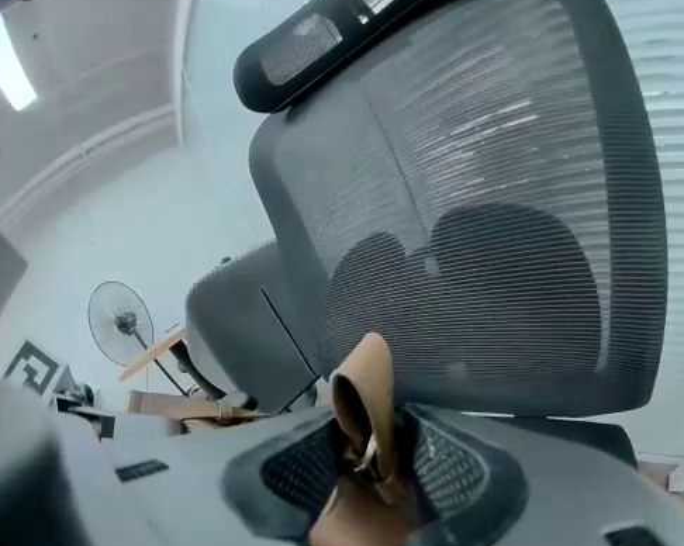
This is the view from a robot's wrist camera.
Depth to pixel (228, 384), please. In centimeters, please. The camera is 45.8 cm from pixel (228, 384).
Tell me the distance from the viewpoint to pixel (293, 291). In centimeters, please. Maybe 34.9 cm.
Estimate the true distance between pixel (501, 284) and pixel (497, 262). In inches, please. Around 0.8 in.
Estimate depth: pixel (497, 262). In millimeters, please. I'd estimate 156 mm.
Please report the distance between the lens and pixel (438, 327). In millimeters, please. 201 mm.
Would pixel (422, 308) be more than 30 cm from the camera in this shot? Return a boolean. False
